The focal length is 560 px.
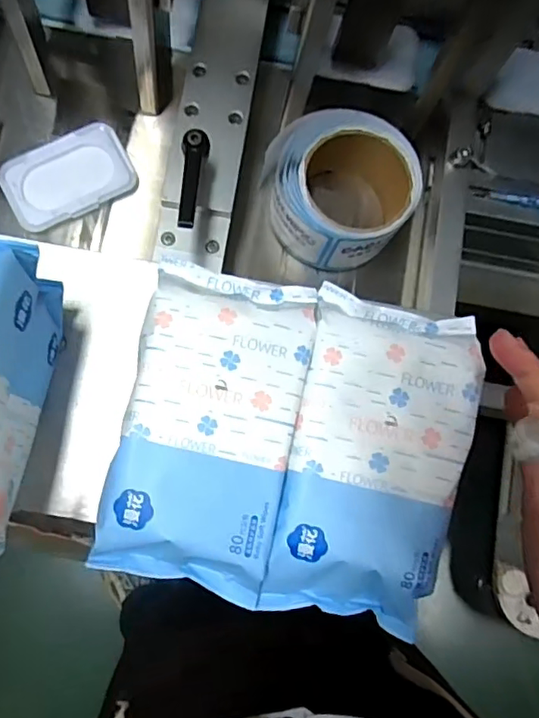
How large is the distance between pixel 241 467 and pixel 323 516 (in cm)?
5.2

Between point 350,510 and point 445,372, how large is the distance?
96 mm

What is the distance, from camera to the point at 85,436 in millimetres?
369

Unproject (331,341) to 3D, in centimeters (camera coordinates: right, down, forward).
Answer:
(3.4, -0.9, 32.9)

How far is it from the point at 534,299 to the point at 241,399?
792 mm

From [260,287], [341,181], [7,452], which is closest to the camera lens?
[7,452]

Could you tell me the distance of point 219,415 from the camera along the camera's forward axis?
30.5cm

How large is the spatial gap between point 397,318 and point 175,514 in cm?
18.0

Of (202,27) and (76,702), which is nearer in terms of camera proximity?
(202,27)

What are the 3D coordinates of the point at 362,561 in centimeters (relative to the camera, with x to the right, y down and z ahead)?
(4.9, 11.0, 30.3)

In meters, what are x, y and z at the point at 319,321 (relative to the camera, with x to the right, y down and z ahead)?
(0.028, -0.020, 0.333)

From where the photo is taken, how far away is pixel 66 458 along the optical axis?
0.36 meters

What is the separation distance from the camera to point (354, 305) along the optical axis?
1.169 feet

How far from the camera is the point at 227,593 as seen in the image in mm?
314

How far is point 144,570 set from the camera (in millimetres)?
307

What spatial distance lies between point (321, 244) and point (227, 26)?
0.574 feet

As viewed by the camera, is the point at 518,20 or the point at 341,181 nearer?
the point at 518,20

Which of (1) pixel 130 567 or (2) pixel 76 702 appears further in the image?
(2) pixel 76 702

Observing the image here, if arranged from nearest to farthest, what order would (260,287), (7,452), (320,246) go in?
1. (7,452)
2. (260,287)
3. (320,246)

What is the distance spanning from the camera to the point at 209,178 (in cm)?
40.3

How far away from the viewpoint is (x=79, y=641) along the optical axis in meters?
0.72

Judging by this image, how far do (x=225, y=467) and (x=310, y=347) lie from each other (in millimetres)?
85

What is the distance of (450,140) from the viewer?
460 mm
